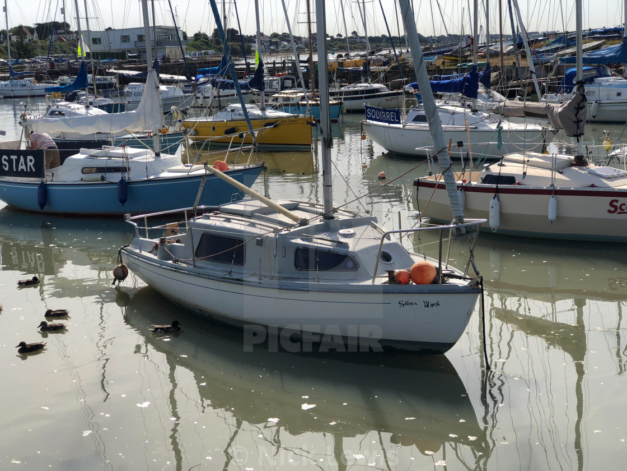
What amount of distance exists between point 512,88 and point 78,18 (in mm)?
24586

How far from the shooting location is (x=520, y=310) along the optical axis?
36.3 ft

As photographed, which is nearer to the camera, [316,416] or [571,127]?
[316,416]

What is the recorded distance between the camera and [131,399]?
8.38 metres

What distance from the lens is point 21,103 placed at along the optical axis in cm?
5888

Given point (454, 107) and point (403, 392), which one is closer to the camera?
point (403, 392)

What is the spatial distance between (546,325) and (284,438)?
530 centimetres

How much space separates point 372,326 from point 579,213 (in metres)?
7.44

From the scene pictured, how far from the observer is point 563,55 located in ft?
137

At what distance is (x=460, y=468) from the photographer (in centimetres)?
692

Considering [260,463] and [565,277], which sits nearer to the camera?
[260,463]

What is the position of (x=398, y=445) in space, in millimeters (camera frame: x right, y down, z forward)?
(1027, 2538, 7324)

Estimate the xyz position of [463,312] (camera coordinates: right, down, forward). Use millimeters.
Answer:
(2089, 1066, 8438)

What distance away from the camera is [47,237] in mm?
16828

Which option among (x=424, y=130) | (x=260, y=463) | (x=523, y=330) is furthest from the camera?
(x=424, y=130)

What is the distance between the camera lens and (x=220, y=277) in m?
9.87

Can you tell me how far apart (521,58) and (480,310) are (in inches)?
1979

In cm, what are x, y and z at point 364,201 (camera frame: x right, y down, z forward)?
(159, -106, 1895)

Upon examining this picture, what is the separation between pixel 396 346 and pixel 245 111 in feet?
31.6

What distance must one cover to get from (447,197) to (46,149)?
1224 cm

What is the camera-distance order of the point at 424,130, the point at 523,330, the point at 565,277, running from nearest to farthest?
1. the point at 523,330
2. the point at 565,277
3. the point at 424,130

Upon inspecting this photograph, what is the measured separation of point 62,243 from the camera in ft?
53.3

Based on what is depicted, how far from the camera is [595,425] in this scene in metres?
7.46
